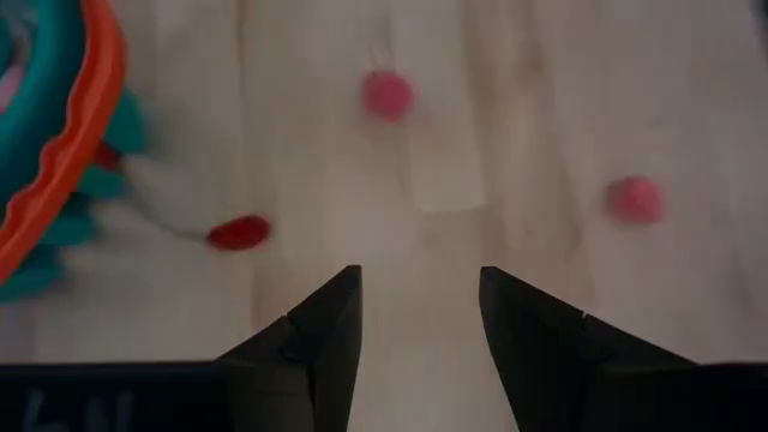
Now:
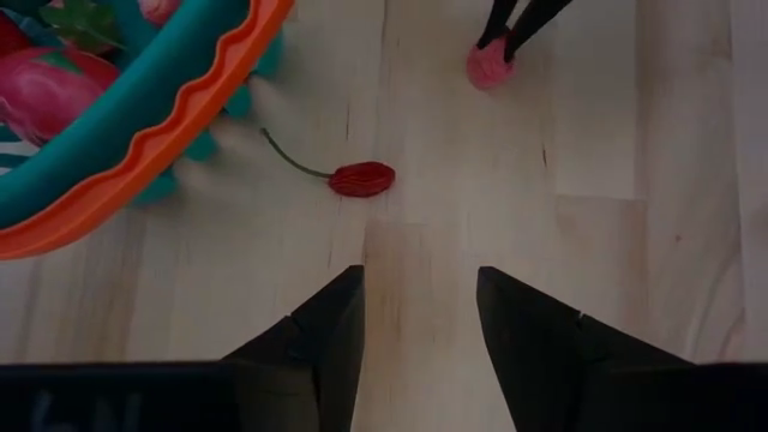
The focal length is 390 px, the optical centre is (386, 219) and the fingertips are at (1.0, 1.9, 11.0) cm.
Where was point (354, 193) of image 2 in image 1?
[237, 246]
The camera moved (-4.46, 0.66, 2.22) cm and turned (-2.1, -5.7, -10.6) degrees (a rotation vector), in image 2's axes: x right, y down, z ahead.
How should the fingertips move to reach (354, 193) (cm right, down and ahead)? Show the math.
In image 1: (237, 246)
Lens distortion: small
Without the rotation = (237, 246) rotated by (2.1, 5.7, 10.6) degrees = (279, 208)
Parallax in x = 279 - 354 = -75 px
Pixels from centre = 279 - 386 = -107 px
Depth = (focal length * move right - pixels from centre * move ahead) / parallax = (390 * (-4.46) - (-107) * 2.22) / (-75) = (-1739.4 - (-237.54)) / (-75) = -1501.86 / (-75) = 20.0 cm
Right of the camera = (x - centre x) * depth / focal length = (354 - 386) * 20.0 / 390 = -1.6 cm
Down from the camera = (y - centre y) * depth / focal length = (193 - 219) * 20.0 / 390 = -1.3 cm
Offset = (right, down, depth) - fingertips = (-1.6, -1.3, 20.0) - (1.0, 1.9, 11.0) = (-2.6, -3.2, 9.0) cm
Between the fingers? no
